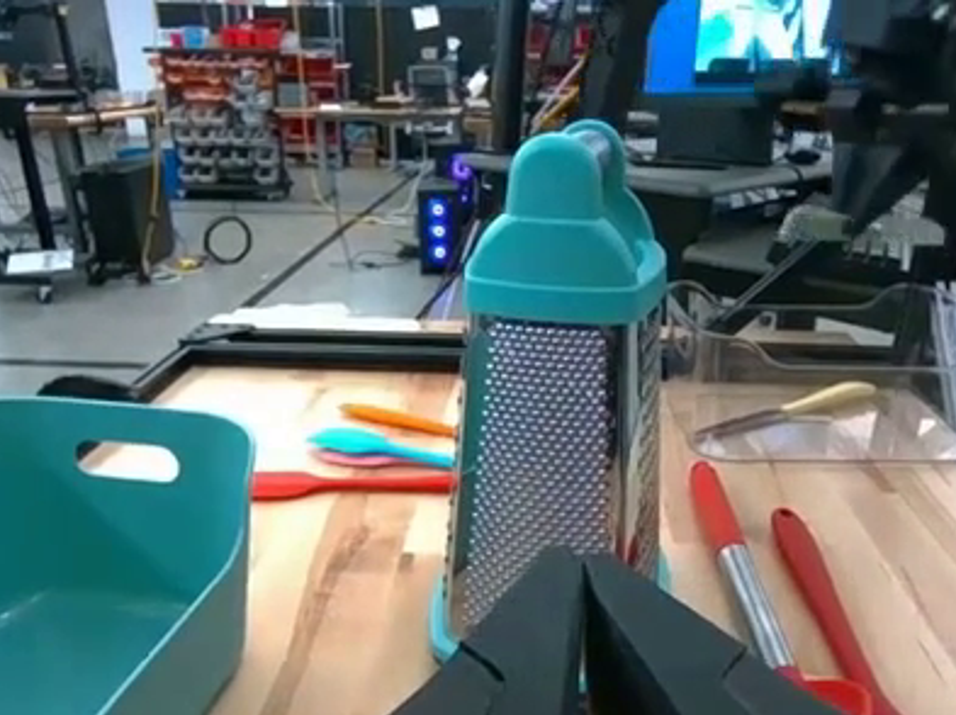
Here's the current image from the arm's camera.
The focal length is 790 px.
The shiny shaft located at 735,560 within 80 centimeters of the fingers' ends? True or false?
True.
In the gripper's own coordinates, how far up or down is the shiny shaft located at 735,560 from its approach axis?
16.5 centimeters down.
